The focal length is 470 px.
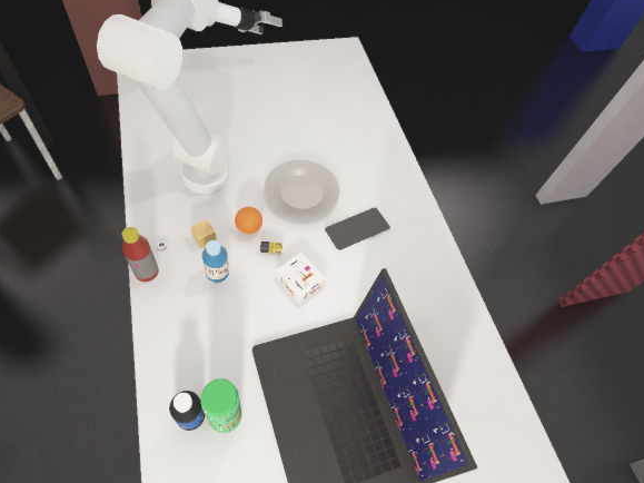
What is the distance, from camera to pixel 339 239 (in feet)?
3.748

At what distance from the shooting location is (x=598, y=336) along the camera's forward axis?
212.8 centimetres

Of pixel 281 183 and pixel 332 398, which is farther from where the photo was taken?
pixel 281 183

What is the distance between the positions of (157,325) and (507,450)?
2.474 ft

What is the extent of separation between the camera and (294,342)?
99.0cm

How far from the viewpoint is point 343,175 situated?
1263mm

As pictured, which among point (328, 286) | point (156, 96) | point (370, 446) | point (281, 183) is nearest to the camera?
point (156, 96)

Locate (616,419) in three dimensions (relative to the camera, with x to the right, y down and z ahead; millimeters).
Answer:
(1206, 726, 1936)

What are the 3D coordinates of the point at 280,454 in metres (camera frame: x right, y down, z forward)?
(-0.077, 0.396, 0.874)

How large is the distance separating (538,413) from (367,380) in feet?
4.259

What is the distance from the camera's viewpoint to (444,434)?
757mm

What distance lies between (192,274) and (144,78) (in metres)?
0.456

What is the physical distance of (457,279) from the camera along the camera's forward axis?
1.128 m

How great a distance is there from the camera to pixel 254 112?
1351mm

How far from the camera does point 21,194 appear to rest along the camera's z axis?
219.4 cm

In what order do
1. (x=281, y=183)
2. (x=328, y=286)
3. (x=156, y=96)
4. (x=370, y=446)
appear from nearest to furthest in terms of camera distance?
1. (x=156, y=96)
2. (x=370, y=446)
3. (x=328, y=286)
4. (x=281, y=183)

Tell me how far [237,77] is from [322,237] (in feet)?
2.023

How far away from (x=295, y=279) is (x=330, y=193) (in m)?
0.280

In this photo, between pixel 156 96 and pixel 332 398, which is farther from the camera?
pixel 332 398

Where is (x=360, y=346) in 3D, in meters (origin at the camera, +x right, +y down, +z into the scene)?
(0.083, 0.223, 1.001)

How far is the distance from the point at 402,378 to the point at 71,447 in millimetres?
1394

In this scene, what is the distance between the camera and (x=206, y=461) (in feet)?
2.834

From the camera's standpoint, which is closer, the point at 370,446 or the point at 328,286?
the point at 370,446
